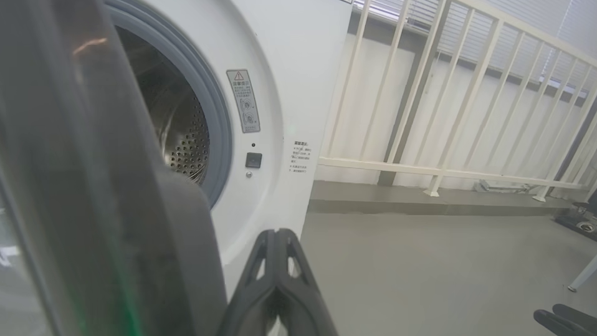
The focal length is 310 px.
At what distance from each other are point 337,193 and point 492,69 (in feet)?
3.344

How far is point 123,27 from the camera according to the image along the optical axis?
30.4 centimetres

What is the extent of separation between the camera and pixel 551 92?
5.968 feet

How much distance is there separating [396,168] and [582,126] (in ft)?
4.868

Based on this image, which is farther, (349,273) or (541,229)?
(541,229)

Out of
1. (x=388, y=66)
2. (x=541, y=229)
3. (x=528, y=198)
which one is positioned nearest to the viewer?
(x=388, y=66)

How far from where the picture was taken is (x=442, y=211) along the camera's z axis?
1586mm

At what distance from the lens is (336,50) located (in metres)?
0.386

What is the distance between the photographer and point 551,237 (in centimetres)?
160.3

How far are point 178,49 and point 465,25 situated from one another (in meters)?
1.460

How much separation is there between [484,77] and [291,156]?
1562 mm

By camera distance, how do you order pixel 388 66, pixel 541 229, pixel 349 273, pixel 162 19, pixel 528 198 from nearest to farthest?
1. pixel 162 19
2. pixel 349 273
3. pixel 388 66
4. pixel 541 229
5. pixel 528 198

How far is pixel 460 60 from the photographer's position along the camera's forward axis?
1494mm

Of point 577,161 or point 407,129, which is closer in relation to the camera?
point 407,129

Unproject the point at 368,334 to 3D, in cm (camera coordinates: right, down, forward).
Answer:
(17.1, 40.6, 72.9)

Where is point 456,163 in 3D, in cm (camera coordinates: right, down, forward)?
(86.5, -2.4, 171.2)

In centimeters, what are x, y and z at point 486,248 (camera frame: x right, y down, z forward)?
(80.6, 34.7, 131.9)

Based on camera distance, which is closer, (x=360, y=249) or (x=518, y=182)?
(x=360, y=249)

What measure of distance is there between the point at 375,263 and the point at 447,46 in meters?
1.084

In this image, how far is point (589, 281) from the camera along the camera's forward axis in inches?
48.41

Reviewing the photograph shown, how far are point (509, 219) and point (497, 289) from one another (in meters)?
0.866

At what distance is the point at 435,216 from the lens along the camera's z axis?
155.1 centimetres

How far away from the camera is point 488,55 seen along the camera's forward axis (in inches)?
57.31
